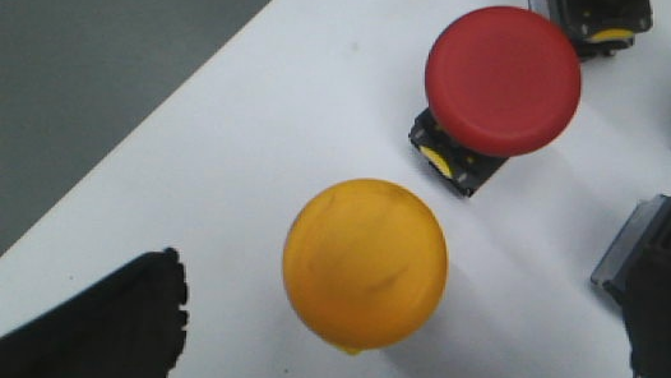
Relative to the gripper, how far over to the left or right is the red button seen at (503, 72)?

Right: 24 millimetres.

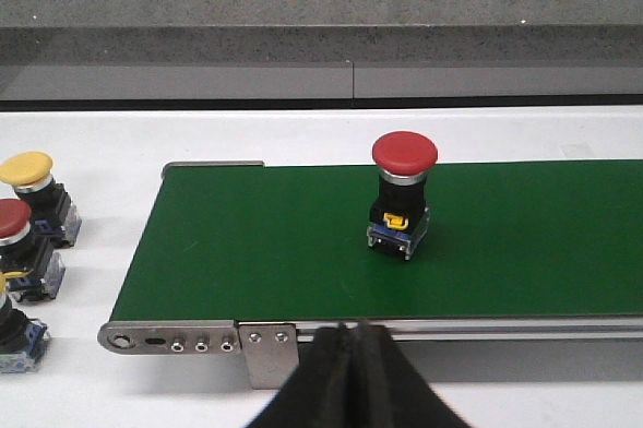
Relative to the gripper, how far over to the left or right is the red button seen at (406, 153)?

Right: 35 millimetres.

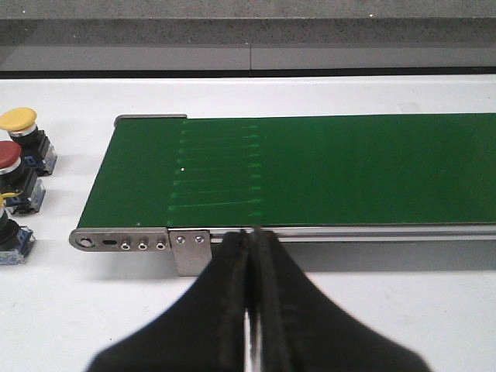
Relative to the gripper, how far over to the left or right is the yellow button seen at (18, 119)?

Left: 240 millimetres.

